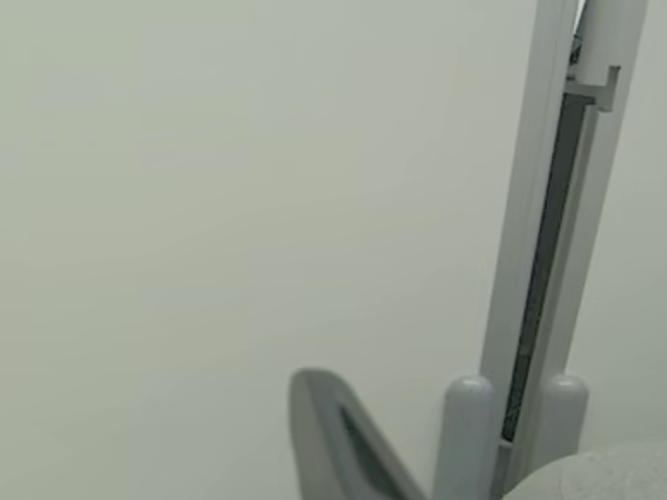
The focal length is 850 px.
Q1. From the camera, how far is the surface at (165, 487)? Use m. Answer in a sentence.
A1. The distance between the lens and the surface at (165, 487) is 0.772 m.

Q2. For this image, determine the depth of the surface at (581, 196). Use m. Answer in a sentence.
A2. The distance from the camera to the surface at (581, 196) is 0.734 m.

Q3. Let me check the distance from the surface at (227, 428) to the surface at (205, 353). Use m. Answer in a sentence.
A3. Taking depth into account, the surface at (227, 428) and the surface at (205, 353) are 0.080 m apart.

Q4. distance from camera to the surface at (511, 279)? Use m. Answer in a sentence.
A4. The surface at (511, 279) lies at roughly 0.750 m from the camera.

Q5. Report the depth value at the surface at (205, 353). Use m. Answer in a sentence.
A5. The surface at (205, 353) sits 0.732 m from the camera.

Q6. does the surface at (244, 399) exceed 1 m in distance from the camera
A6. No.

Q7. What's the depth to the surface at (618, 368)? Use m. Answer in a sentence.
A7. The estimated depth of the surface at (618, 368) from the camera is 0.792 m.

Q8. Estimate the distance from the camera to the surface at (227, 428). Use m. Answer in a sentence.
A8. The estimated depth of the surface at (227, 428) from the camera is 0.760 m.

